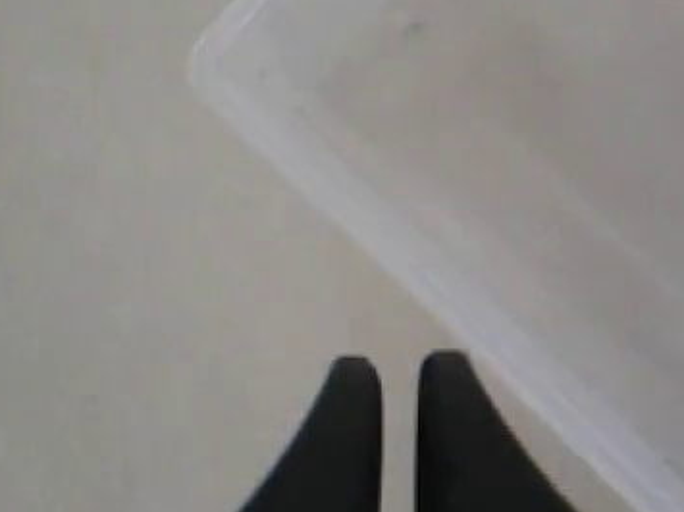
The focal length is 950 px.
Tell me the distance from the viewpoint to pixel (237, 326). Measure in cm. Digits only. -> 31.0
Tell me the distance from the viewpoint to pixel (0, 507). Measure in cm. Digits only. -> 33.0
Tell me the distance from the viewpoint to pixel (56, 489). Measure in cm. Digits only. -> 32.5
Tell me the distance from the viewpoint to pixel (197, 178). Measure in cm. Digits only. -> 31.5
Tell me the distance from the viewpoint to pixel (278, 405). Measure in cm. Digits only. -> 30.5
